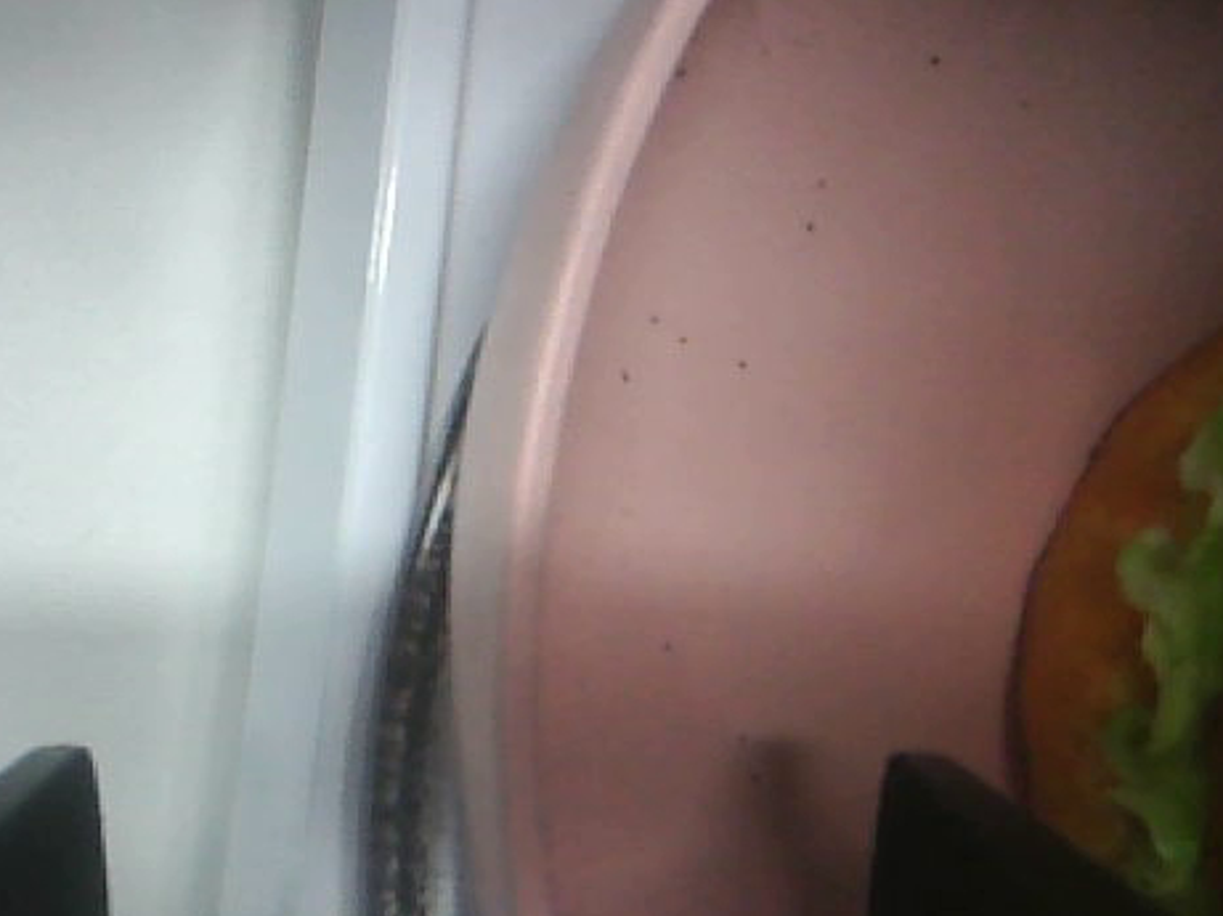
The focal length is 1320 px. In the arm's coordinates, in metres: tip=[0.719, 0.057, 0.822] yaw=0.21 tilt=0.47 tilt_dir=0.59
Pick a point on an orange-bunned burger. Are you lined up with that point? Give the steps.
Orange-bunned burger: pixel (1171, 617)
Where the gripper would land: (499, 847)
Offset right in the picture ≈ 0.088 m
Offset up in the picture ≈ 0.012 m
Picture right, in the arm's axes = (cos(yaw), sin(yaw)) = (cos(0.21), sin(0.21)) = (0.978, 0.208)
Picture up, in the arm's axes = (-sin(yaw), cos(yaw)) = (-0.208, 0.978)
Move = offset right * picture right + offset up * picture up = 0.088 * (0.978, 0.208) + 0.012 * (-0.208, 0.978) = (0.084, 0.030) m
Target = tip + move = (0.719, 0.057) + (0.084, 0.030) = (0.803, 0.087) m
Length of the move = sqrt(0.084^2 + 0.030^2) = 0.089 m
Lined up (within 0.02 m)? 0.089 >= 0.02, so no
